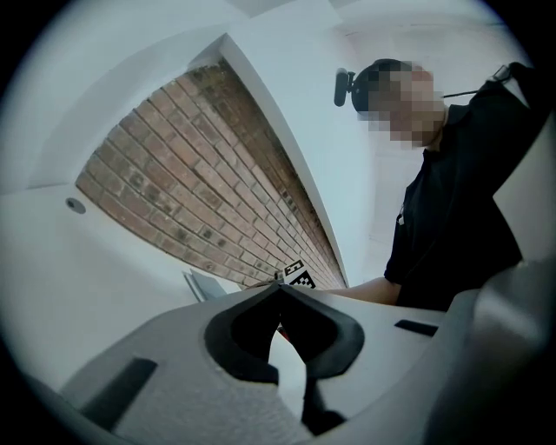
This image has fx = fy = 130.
Q1. Tell me the distance between the surface at (297, 204) and the spot @ (201, 284). (in cm) No need to be exact.
A1. 69 centimeters

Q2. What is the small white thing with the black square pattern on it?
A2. It looks like a printed black-and-white square marker, the kind used for camera tracking.

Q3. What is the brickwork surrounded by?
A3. Plain white wall surfaces

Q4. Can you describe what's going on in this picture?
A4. A wide, tilted fisheye view shows a person in a dark short-sleeved top, with their face pixelated, reaching an arm forward near a pale surface. Black gripper fingers stick out in the foreground. Behind them are white walls and a section of exposed brick.

Q5. Pick the farther one: the spot @ (201, 284) or the surface at (196, 249).
A5. The surface at (196, 249)

